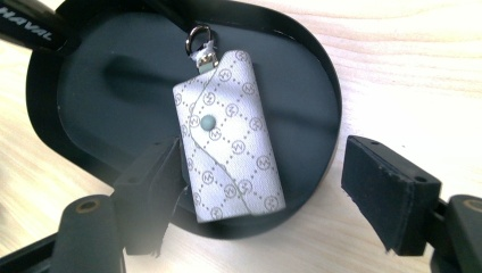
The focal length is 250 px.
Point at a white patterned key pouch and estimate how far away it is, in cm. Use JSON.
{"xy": [230, 133], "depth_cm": 15.7}
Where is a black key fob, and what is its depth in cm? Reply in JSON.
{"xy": [25, 19], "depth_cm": 17.8}
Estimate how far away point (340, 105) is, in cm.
14.8
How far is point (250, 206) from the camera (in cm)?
14.9
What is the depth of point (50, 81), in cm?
25.8
